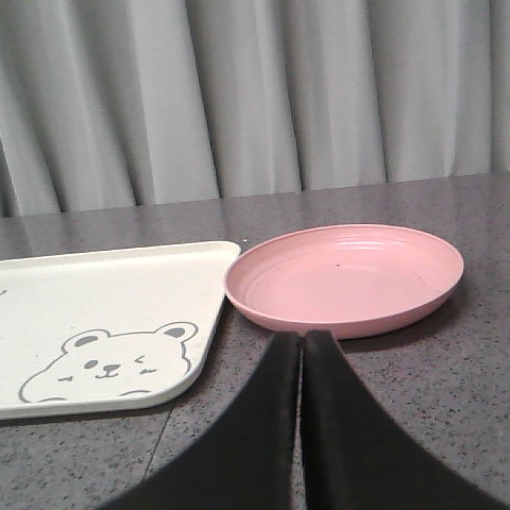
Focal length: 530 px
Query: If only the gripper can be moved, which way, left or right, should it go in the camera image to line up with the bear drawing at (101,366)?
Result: left
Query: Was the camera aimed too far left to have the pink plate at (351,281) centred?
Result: yes
